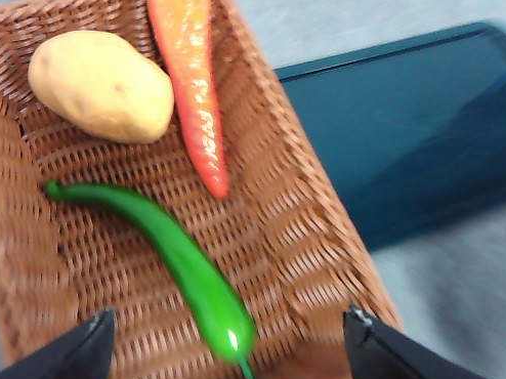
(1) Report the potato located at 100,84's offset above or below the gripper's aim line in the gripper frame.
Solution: Up: 0.055 metres.
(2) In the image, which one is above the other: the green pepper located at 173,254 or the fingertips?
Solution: The green pepper located at 173,254.
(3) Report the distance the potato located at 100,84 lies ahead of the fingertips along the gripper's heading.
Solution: About 0.184 metres.
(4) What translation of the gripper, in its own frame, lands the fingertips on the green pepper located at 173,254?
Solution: Left: 0.034 metres; down: 0.040 metres; forward: 0.140 metres.
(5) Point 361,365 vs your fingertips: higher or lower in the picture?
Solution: Lower.
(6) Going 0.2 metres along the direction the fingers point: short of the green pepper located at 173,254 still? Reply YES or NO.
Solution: NO.
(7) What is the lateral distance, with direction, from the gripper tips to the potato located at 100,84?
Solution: Left: 0.080 metres.
